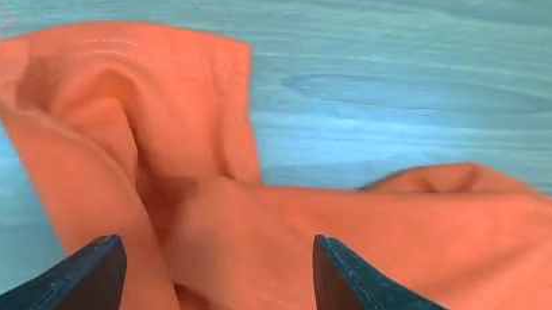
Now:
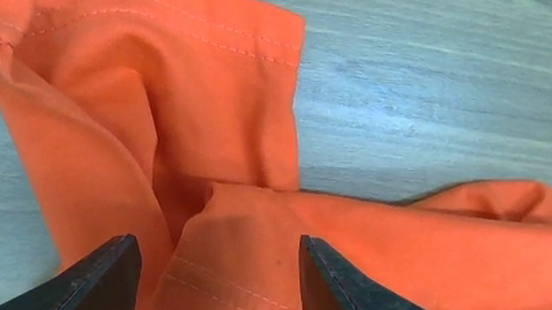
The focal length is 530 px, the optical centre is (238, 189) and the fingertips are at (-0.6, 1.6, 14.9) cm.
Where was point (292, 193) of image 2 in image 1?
[258, 187]
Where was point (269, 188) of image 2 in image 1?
[237, 183]
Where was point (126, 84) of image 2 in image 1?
[109, 109]
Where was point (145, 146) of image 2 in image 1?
[128, 157]
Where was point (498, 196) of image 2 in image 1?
[441, 178]
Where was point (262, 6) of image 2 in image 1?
[214, 39]
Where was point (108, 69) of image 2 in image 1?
[93, 99]
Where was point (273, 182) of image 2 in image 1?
[238, 179]
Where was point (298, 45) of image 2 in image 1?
[248, 67]
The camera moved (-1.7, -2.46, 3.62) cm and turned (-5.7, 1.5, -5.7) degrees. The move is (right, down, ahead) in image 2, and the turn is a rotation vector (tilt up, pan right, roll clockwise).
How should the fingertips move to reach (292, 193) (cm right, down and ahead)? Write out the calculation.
In image 1: (258, 187)
Lens distortion: small
Without the rotation = (258, 187) rotated by (5.7, -1.5, 5.7) degrees = (247, 136)
Shift in y = 136 - 193 = -57 px
Pixels from centre = 136 - 189 = -53 px
Depth = (focal length · move down - pixels from centre · move ahead) / shift = (530 · (-2.46) - (-53) · 3.62) / (-57) = (-1303.8 - (-191.86)) / (-57) = -1111.94 / (-57) = 19.5 cm
Right of the camera = (x - centre x) · depth / focal length = (292 - 238) · 19.5 / 530 = 2.0 cm
Down from the camera = (y - centre y) · depth / focal length = (193 - 189) · 19.5 / 530 = 0.1 cm
Offset = (right, down, depth) - fingertips = (2.0, 0.1, 19.5) - (-0.6, 1.6, 14.9) = (2.6, -1.5, 4.6) cm
Between the fingers? no
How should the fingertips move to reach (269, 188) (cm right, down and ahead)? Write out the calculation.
In image 1: (237, 183)
Lens distortion: small
Without the rotation = (237, 183) rotated by (5.7, -1.5, 5.7) degrees = (226, 129)
Shift in y = 129 - 188 = -59 px
Pixels from centre = 129 - 189 = -60 px
Depth = (focal length · move down - pixels from centre · move ahead) / shift = (530 · (-2.46) - (-60) · 3.62) / (-59) = (-1303.8 - (-217.2)) / (-59) = -1086.6 / (-59) = 18.4 cm
Right of the camera = (x - centre x) · depth / focal length = (269 - 238) · 18.4 / 530 = 1.1 cm
Down from the camera = (y - centre y) · depth / focal length = (188 - 189) · 18.4 / 530 = 0.0 cm
Offset = (right, down, depth) - fingertips = (1.1, 0.0, 18.4) - (-0.6, 1.6, 14.9) = (1.7, -1.6, 3.5) cm
Between the fingers? no
